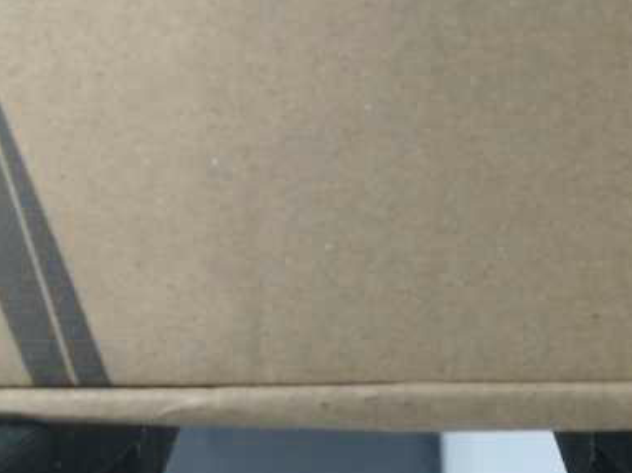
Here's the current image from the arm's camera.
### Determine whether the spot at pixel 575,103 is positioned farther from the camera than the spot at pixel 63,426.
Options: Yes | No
No

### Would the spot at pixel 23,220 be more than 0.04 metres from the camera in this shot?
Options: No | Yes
Yes

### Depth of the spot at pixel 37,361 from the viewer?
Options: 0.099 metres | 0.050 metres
0.099 metres

